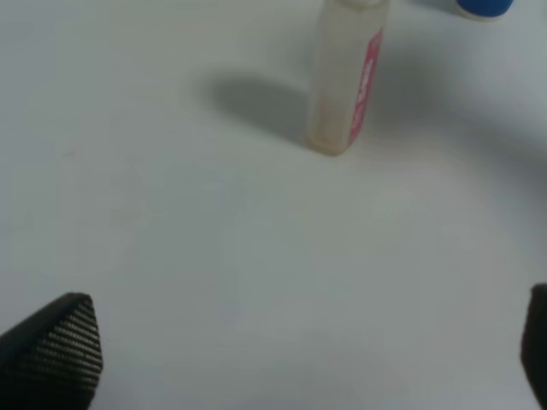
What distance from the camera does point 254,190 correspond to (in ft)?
1.127

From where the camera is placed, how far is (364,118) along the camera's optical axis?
390 mm

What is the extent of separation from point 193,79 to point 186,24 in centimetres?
8.0

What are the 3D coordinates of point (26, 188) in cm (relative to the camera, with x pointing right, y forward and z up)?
(-16.0, 34.1, 0.9)

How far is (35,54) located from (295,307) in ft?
1.025

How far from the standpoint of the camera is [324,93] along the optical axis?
1.080 ft

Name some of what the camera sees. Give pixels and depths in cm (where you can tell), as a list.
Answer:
- bottle (346, 77): 31.3 cm
- blue cup (485, 8)

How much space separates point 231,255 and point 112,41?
0.245 meters

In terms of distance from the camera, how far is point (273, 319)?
28.4 centimetres

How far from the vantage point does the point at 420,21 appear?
47.9 centimetres

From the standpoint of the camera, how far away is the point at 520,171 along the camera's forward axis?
360 mm

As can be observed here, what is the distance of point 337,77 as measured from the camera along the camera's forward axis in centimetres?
31.6

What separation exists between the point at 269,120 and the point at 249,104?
0.024 metres

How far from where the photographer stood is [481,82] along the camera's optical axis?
1.388 ft

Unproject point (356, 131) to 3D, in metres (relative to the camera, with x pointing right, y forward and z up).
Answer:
(0.060, 0.369, 0.050)

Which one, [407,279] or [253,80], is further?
[253,80]
